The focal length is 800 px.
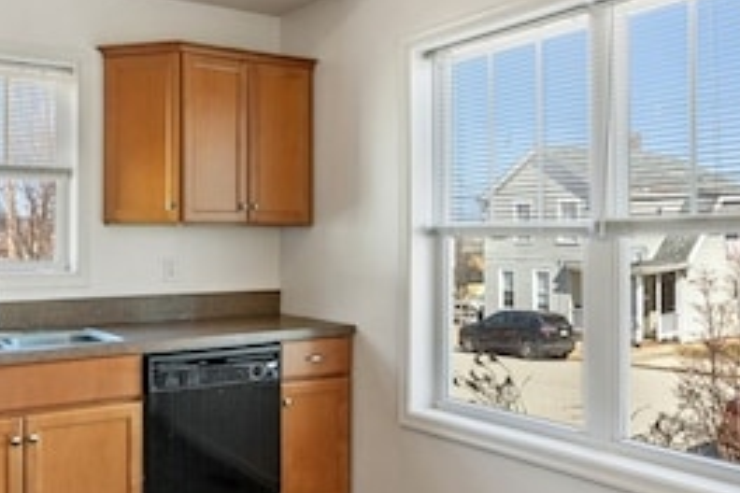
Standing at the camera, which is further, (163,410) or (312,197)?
(312,197)

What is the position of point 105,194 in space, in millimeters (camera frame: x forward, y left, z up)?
(3628, 1247, 241)

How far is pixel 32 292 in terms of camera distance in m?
3.43

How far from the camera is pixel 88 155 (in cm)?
361

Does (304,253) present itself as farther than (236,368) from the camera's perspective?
Yes

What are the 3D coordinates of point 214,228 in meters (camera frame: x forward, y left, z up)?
(4.04, 0.81, 0.09)

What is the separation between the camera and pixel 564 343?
2.99m

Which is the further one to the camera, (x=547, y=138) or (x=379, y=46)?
(x=379, y=46)

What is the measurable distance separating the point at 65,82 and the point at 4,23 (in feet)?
1.18

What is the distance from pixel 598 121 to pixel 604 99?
0.07 meters

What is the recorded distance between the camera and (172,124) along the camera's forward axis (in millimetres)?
3553

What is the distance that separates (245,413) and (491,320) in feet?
3.57

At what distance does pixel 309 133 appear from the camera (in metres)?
3.98

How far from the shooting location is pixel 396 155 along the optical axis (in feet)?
11.5

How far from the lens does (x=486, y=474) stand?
308 cm

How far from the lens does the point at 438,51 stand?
3.41m

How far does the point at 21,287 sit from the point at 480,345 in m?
2.01

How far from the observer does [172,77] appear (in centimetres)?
356

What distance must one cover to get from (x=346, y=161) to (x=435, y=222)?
1.95 feet

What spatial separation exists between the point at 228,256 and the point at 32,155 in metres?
1.09

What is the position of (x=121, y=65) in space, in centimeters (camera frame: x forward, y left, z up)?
(360, 115, 83)
